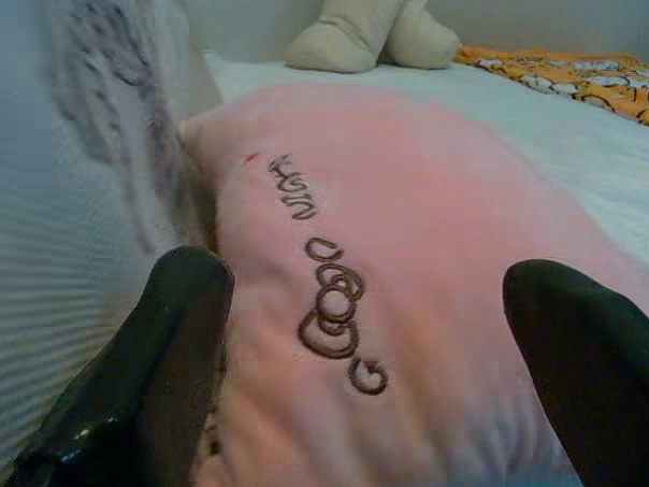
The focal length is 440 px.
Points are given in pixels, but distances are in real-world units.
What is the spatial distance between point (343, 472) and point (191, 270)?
0.077 meters

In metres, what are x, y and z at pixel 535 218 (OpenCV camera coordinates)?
(0.093, -0.011, 0.191)

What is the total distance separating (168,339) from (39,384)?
36mm

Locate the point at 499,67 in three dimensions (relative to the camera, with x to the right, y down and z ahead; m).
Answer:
(0.509, -0.513, 1.258)

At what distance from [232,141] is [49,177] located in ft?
0.579

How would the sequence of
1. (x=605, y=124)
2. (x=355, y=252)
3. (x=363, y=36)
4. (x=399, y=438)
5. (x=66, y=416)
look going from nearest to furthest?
(x=66, y=416), (x=399, y=438), (x=355, y=252), (x=605, y=124), (x=363, y=36)

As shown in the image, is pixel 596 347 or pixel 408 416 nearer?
pixel 596 347

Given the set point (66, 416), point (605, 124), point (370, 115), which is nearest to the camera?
point (66, 416)

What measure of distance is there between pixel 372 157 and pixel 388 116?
57 millimetres

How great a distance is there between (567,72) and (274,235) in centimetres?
140.4

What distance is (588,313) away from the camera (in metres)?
0.076

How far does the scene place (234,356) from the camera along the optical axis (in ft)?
0.481

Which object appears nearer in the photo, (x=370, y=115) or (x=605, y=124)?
(x=370, y=115)

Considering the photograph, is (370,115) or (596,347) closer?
(596,347)

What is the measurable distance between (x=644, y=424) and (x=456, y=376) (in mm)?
73

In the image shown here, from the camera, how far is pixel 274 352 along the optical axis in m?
0.143

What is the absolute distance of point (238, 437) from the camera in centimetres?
13.1

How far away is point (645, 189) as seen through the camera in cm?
59.7

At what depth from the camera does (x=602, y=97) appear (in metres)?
1.000

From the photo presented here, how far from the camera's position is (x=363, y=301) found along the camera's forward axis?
149 mm

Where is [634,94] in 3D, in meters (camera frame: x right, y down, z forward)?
(0.758, -0.365, 1.050)

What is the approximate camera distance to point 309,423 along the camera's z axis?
0.129 meters

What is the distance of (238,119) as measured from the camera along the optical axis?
29.6cm
